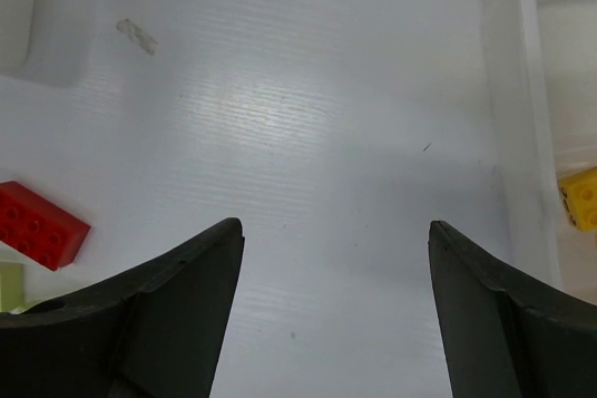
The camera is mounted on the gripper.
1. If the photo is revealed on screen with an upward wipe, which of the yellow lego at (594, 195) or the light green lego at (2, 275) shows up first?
the light green lego
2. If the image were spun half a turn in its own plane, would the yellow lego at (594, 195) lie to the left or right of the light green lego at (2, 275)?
left
